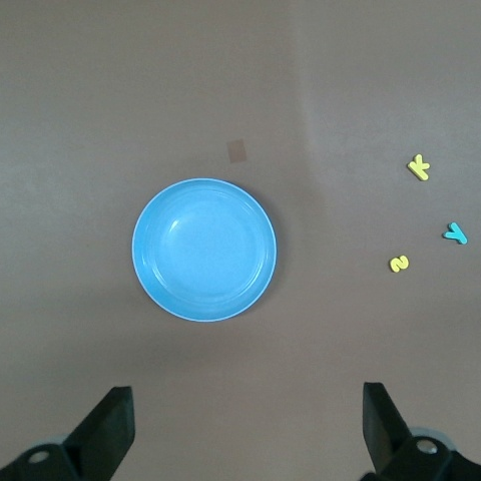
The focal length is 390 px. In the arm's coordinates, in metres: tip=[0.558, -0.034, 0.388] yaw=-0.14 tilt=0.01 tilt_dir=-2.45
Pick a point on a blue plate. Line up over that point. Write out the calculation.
Blue plate: at (203, 248)
Where the gripper would land: (269, 263)
Error right in the image ≈ -0.093 m
Error up in the image ≈ 0.021 m
Image right, in the arm's axes = (cos(yaw), sin(yaw)) = (cos(-0.14), sin(-0.14)) = (0.990, -0.140)
Image up, in the arm's axes = (-sin(yaw), cos(yaw)) = (0.140, 0.990)
Move = error right × image right + error up × image up = -0.093 × (0.990, -0.140) + 0.021 × (0.140, 0.990) = (-0.089, 0.034) m
Goal = tip + move = (0.558, -0.034) + (-0.089, 0.034) = (0.469, 0.000) m
Distance to move = √((-0.089)² + 0.034²) = 0.095 m
Lined up to begin with (within 0.02 m)? 0.095 ≥ 0.02, so no
